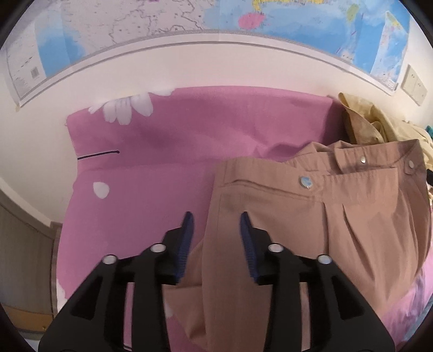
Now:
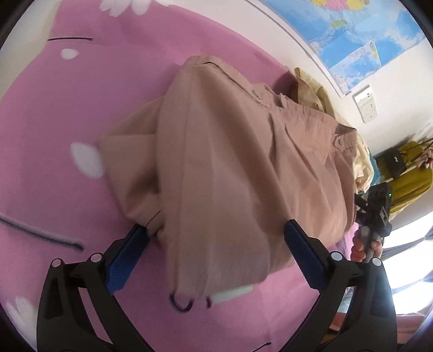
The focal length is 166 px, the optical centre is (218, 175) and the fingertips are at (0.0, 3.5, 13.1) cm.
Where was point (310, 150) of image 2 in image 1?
[375, 213]
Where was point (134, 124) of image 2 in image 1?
[187, 277]
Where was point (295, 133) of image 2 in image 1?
[355, 210]
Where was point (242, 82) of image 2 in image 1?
[284, 183]
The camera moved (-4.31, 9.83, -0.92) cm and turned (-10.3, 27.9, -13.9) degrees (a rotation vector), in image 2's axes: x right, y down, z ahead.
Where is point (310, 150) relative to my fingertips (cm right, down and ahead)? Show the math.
Same point in image 1: (375, 213)
Lens distortion: too large to triangulate
Estimated depth: about 21.7 cm
Right of the camera: about 13.7 cm
Down from the camera: about -3.8 cm
From the fingertips = (right, down, depth) - fingertips = (13.7, -3.8, 21.7) - (0.0, 3.5, 13.1) = (13.7, -7.3, 8.6) cm
Between the fingers? no
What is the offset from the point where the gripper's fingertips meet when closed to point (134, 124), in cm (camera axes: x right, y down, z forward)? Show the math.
Same point in image 1: (187, 277)
Lens distortion: too large to triangulate
Estimated depth: about 12.0 cm
Right of the camera: about -6.9 cm
Down from the camera: about -4.2 cm
From the fingertips = (right, down, depth) - fingertips = (-6.9, -4.2, 12.0) - (0.0, 3.5, 13.1) = (-6.9, -7.7, -1.1) cm
Between the fingers? no
